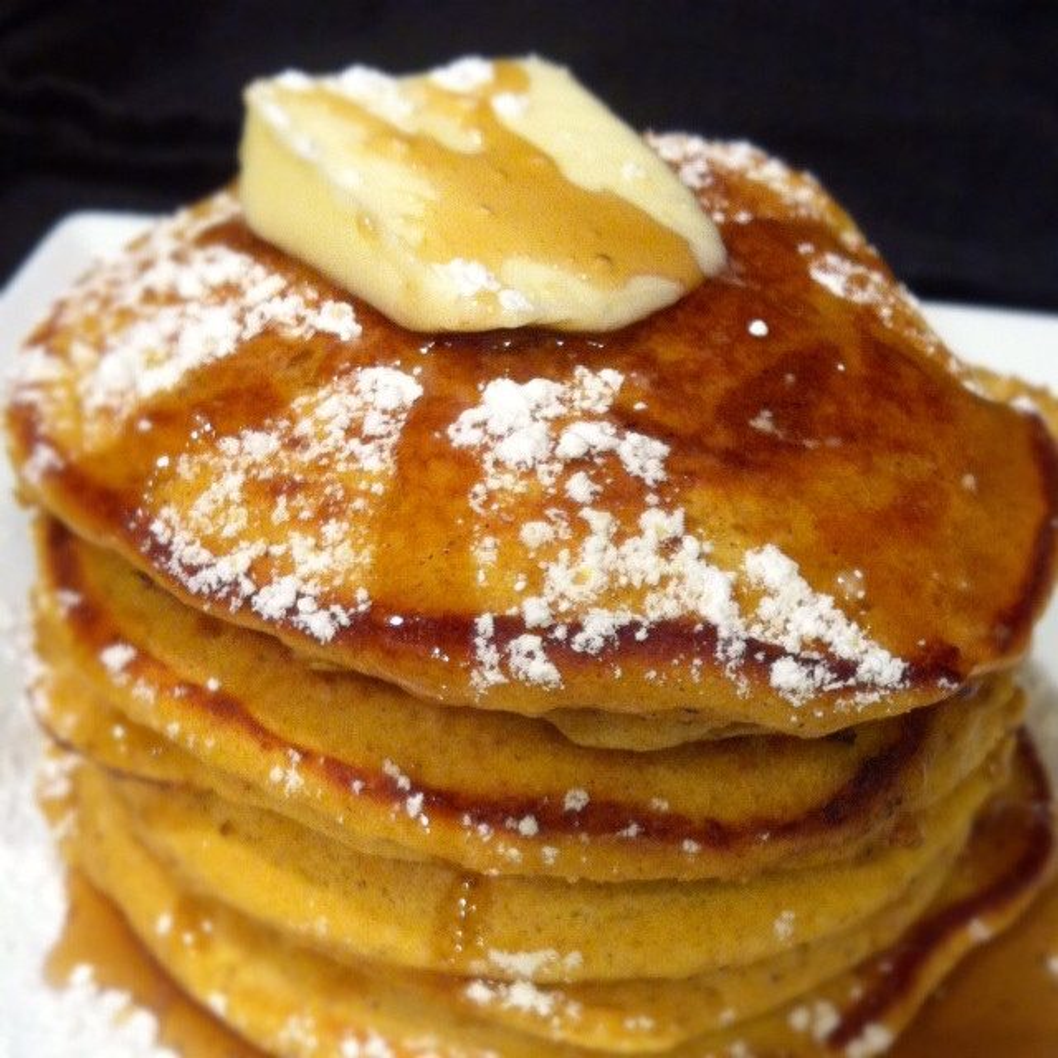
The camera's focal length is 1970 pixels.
the pat of butter width: 1.2 inches
the pat of butter tip-to-tip length: 2.1 inches
Euclidean the pat of butter seen at (471, 197)–the pancake seen at (468, 805): 2.5 inches
